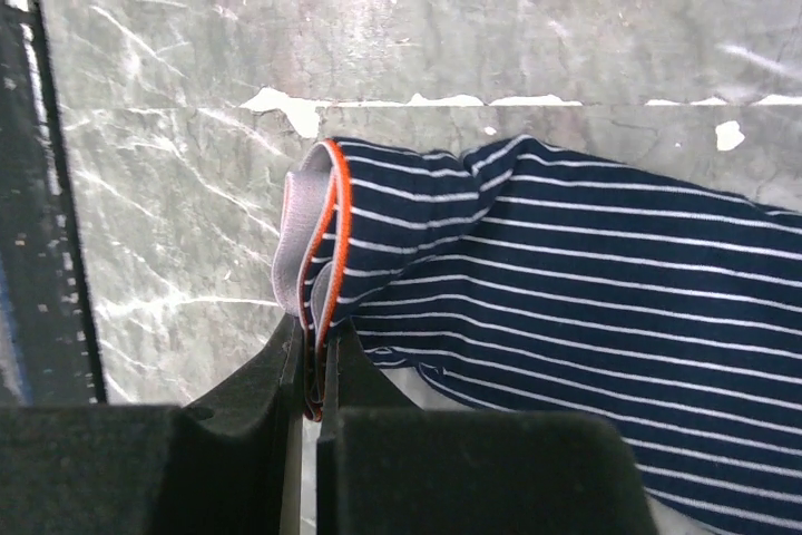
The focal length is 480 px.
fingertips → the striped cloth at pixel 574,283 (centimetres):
8
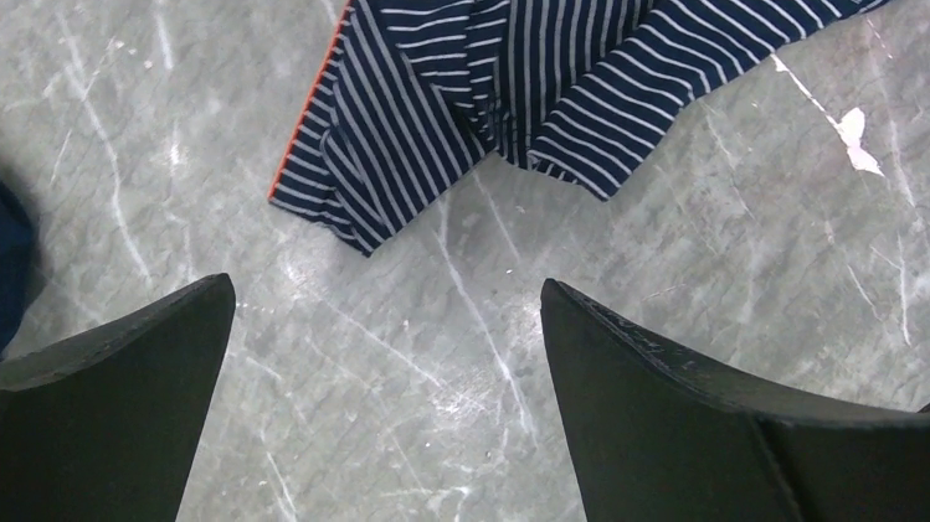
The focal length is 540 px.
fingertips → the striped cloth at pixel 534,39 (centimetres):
12
